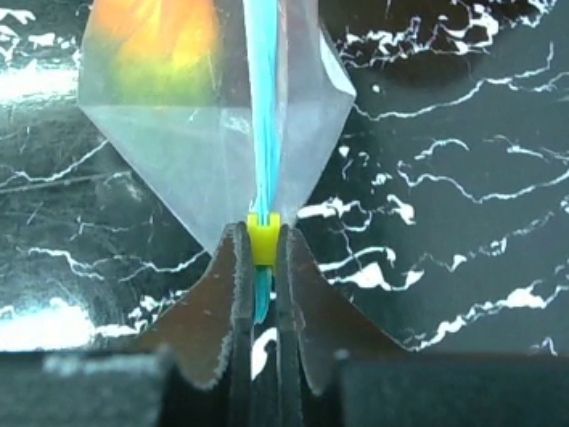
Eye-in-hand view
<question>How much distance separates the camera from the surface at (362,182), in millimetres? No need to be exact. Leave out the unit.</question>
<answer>401</answer>
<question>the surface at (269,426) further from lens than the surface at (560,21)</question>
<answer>No.</answer>
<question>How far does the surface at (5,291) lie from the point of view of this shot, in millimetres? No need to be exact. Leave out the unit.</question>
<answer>342</answer>
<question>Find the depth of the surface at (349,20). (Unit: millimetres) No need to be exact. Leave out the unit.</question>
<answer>411</answer>
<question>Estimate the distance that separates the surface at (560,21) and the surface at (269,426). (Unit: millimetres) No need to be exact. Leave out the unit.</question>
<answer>348</answer>
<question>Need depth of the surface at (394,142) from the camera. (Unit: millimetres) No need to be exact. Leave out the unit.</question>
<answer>410</answer>
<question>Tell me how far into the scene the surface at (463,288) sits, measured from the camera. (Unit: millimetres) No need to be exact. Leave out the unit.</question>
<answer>412</answer>
